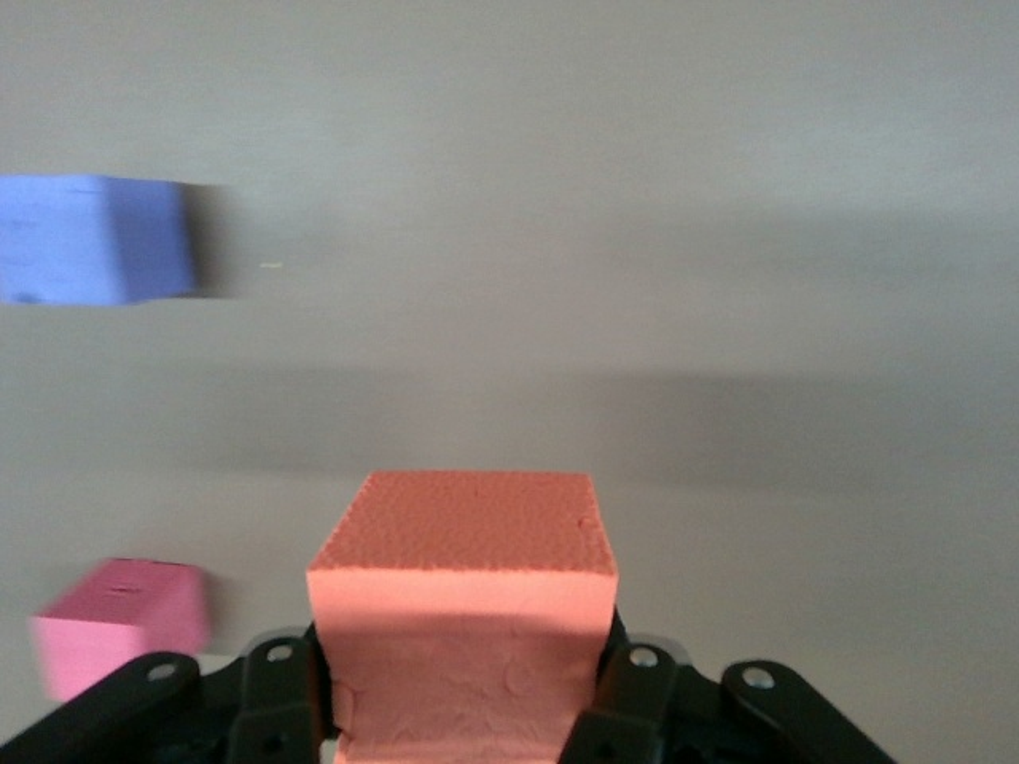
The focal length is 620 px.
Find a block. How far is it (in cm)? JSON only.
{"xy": [86, 239], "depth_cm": 27.9}
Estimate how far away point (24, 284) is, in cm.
28.5
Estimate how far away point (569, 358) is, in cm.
33.8
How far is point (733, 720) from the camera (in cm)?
10.4
